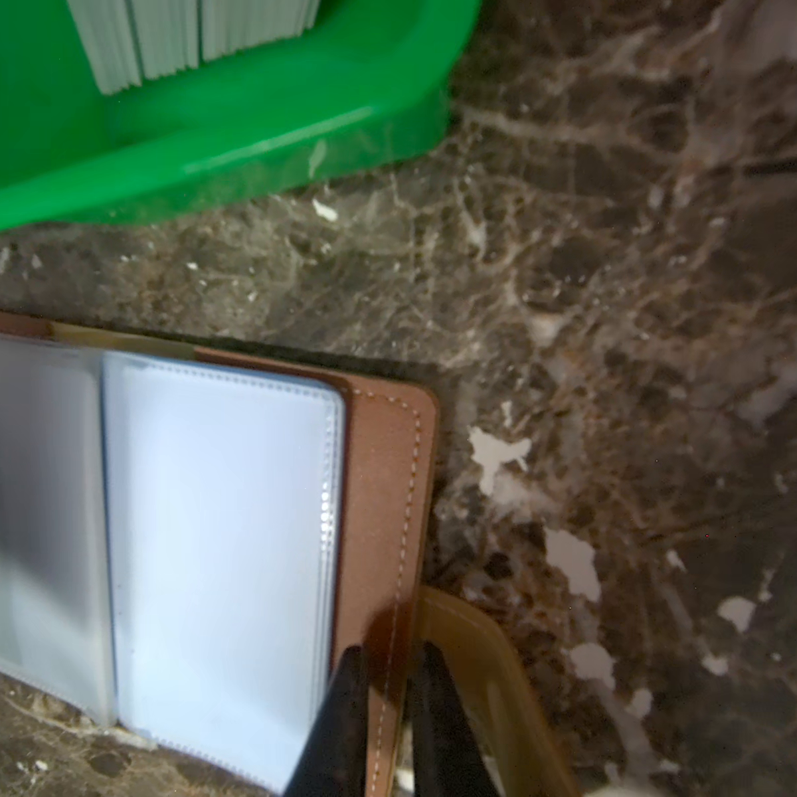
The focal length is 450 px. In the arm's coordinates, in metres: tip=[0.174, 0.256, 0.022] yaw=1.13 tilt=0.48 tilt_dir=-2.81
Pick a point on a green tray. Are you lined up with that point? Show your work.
Green tray: pixel (3, 142)
Going straight down, the gripper lands at: (387, 659)
Gap right in the picture ≈ -0.066 m
Gap up in the picture ≈ 0.097 m
Picture right, in the arm's axes = (cos(yaw), sin(yaw)) = (cos(1.13), sin(1.13)) = (0.427, 0.904)
Picture up, in the arm's axes = (-sin(yaw), cos(yaw)) = (-0.904, 0.427)
Move = gap right × picture right + gap up × picture up = -0.066 × (0.427, 0.904) + 0.097 × (-0.904, 0.427) = (-0.116, -0.018) m
Goal = tip + move = (0.174, 0.256) + (-0.116, -0.018) = (0.058, 0.238) m
Length of the move = √((-0.116)² + (-0.018)²) = 0.117 m
Lined up (within 0.02 m)? 0.117 ≥ 0.02, so no
